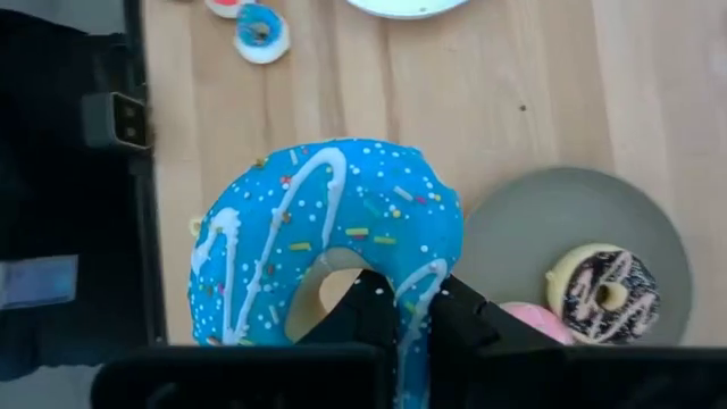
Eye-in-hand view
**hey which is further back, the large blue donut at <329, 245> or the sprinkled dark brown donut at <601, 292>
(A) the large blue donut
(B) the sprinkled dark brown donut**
(B)

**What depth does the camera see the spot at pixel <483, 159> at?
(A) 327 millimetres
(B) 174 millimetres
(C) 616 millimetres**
(A)

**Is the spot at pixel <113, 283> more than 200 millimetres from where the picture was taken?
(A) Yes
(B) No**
(A)

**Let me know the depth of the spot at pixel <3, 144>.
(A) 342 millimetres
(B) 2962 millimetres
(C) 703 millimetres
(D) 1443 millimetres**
(A)

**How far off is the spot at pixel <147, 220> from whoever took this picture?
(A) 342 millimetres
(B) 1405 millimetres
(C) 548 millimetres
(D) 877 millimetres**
(A)

